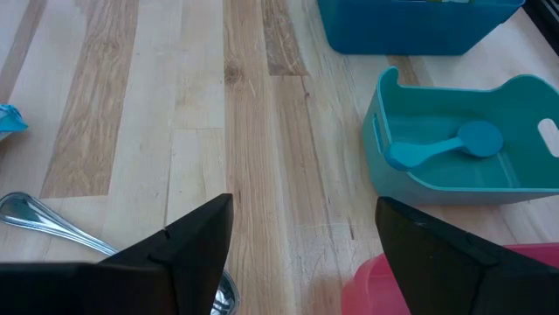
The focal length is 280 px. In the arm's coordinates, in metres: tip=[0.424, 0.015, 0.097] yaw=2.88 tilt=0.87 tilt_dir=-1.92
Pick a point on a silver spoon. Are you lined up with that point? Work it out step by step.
Silver spoon: at (26, 213)
Spot straight below the gripper: (278, 257)
Error right in the image ≈ -0.175 m
Error up in the image ≈ 0.024 m
Image right, in the arm's axes = (cos(yaw), sin(yaw)) = (cos(2.88), sin(2.88)) = (-0.966, 0.259)
Image up, in the arm's axes = (-sin(yaw), cos(yaw)) = (-0.259, -0.966)
Move = error right × image right + error up × image up = -0.175 × (-0.966, 0.259) + 0.024 × (-0.259, -0.966) = (0.163, -0.069) m
Target = tip + move = (0.424, 0.015) + (0.163, -0.069) = (0.587, -0.054) m
Length of the move = √(0.163² + (-0.069)²) = 0.177 m
Lined up (within 0.02 m)? 0.177 ≥ 0.02, so no
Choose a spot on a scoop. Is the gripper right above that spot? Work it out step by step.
Scoop: at (478, 139)
Spot straight below the gripper: (278, 257)
Error right in the image ≈ 0.181 m
Error up in the image ≈ 0.102 m
Image right, in the arm's axes = (cos(yaw), sin(yaw)) = (cos(2.88), sin(2.88)) = (-0.966, 0.259)
Image up, in the arm's axes = (-sin(yaw), cos(yaw)) = (-0.259, -0.966)
Move = error right × image right + error up × image up = 0.181 × (-0.966, 0.259) + 0.102 × (-0.259, -0.966) = (-0.201, -0.052) m
Target = tip + move = (0.424, 0.015) + (-0.201, -0.052) = (0.223, -0.037) m
Length of the move = √((-0.201)² + (-0.052)²) = 0.208 m
Lined up (within 0.02 m)? 0.208 ≥ 0.02, so no
